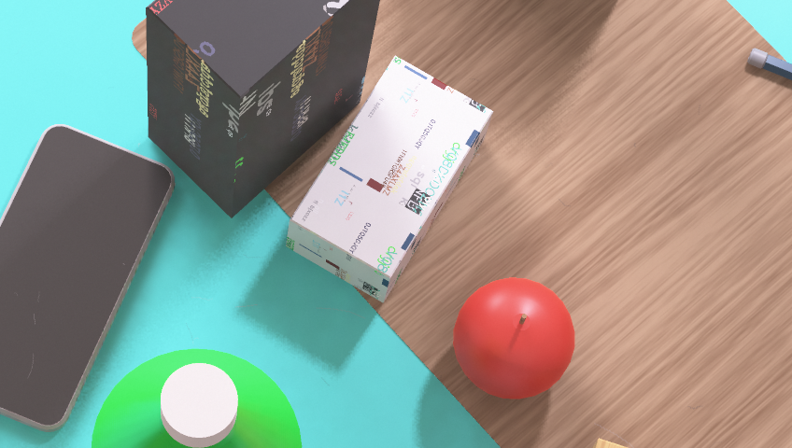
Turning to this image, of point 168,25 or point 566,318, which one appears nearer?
point 168,25

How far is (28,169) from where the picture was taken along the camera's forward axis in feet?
4.268

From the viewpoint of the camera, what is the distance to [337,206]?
127.1cm

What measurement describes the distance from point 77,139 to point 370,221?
0.546 ft

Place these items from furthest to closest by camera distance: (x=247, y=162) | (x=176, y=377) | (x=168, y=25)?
1. (x=247, y=162)
2. (x=168, y=25)
3. (x=176, y=377)

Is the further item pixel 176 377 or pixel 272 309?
pixel 272 309

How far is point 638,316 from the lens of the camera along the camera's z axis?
131.2 centimetres

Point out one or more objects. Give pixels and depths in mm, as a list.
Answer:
- phone (69,265): 1285 mm

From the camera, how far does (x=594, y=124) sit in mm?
1346

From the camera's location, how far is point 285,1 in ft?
3.833

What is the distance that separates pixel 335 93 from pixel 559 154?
0.448 feet

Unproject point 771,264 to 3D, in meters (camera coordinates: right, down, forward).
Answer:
(0.203, 0.022, 1.328)

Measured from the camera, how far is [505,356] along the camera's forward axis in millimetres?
1242

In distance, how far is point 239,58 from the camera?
3.795 ft

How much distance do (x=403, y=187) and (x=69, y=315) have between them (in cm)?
18.5

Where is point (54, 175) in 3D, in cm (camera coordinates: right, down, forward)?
(-18.0, -2.6, 130.1)

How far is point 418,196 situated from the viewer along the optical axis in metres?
1.277

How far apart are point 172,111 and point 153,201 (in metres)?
0.069
